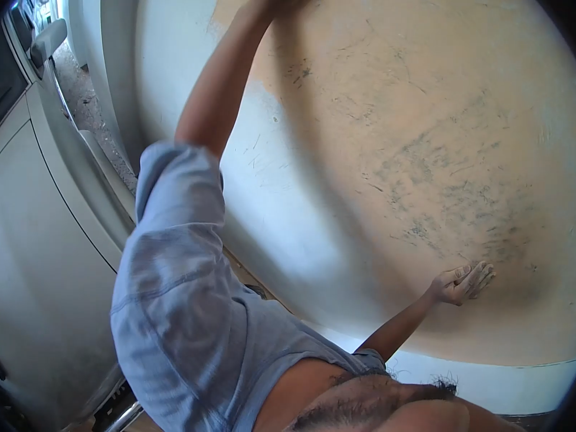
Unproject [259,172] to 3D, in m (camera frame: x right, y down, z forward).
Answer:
(-0.074, -0.112, 0.557)

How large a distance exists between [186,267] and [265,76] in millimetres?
328

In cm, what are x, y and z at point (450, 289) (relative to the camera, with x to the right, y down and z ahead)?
(30.6, 13.6, 31.2)

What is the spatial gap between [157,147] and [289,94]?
227mm

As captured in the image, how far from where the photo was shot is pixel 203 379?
12.2 cm

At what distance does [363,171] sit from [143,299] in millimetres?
348

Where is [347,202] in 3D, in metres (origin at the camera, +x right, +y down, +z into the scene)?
(0.118, -0.028, 0.429)

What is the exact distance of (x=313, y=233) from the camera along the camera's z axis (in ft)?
1.935

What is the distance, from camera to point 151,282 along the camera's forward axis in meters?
0.143

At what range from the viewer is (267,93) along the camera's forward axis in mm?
351

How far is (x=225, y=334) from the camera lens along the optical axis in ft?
0.528

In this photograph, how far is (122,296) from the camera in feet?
0.420

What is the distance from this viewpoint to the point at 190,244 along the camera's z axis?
0.181m

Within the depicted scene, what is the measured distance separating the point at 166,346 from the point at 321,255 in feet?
1.821

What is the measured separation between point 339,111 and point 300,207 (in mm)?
291

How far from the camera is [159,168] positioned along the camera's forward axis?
21.7cm

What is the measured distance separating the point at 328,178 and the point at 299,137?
9.7cm

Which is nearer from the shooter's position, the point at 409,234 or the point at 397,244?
the point at 409,234

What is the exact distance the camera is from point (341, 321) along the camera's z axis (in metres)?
0.969
